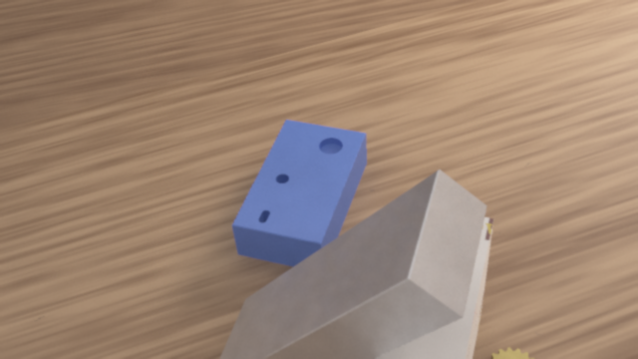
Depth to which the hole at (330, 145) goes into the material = 0.2 inches
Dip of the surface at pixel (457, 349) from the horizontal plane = 0°
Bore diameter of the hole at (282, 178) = 0.3 inches
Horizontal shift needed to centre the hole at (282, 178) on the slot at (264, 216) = 1.1 inches
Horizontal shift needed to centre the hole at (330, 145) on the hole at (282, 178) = 1.4 inches
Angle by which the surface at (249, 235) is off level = 90°
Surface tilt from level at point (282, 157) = 0°
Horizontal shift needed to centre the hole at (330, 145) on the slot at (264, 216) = 2.4 inches
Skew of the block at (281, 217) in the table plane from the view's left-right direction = 72°
